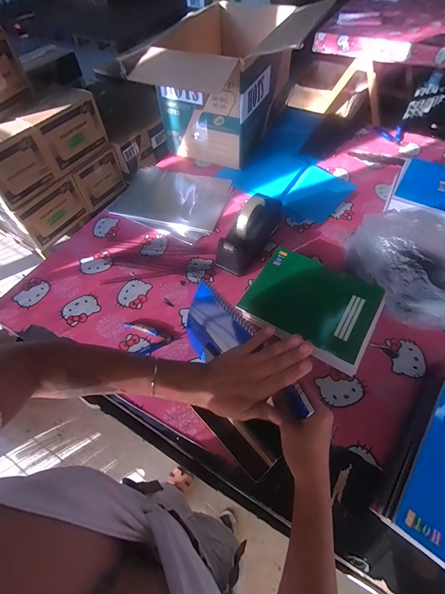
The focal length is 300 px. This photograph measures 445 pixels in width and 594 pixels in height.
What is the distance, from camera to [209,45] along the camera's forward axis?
1132 millimetres

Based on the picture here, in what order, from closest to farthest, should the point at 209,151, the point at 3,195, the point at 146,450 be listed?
the point at 209,151, the point at 146,450, the point at 3,195

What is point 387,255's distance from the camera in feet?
1.951

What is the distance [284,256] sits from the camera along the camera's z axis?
0.710 meters

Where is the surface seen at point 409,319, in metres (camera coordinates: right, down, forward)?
(0.390, 0.046, 0.631)

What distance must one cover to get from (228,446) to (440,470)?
1.066ft

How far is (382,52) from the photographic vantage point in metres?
1.726

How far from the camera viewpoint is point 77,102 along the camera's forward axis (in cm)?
173.7

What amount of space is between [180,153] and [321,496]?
1.039 meters

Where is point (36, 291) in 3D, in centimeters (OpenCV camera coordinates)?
(-45.0, -1.4, 73.2)

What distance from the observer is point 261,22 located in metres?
1.061

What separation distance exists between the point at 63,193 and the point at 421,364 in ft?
6.600

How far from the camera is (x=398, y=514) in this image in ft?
1.365

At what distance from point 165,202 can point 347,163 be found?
2.006ft

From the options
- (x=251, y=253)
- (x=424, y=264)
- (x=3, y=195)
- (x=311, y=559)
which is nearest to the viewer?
(x=311, y=559)

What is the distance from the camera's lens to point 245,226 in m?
0.705

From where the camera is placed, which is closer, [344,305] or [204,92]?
[344,305]

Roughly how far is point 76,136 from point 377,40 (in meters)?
1.803

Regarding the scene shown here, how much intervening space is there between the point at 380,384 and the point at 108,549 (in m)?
0.524

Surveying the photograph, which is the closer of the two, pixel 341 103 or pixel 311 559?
pixel 311 559

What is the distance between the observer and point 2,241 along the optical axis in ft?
6.886

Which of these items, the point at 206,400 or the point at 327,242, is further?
the point at 327,242

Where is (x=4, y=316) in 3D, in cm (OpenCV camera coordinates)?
(-50.0, 4.4, 69.5)
